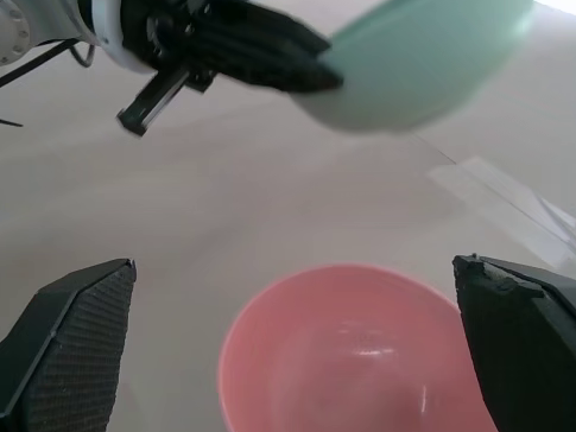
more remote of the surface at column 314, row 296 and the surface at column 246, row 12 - the surface at column 314, row 296
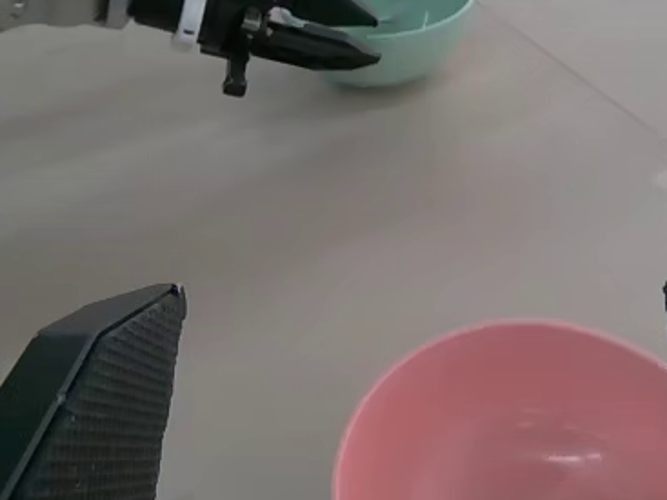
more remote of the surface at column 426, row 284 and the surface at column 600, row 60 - the surface at column 600, row 60
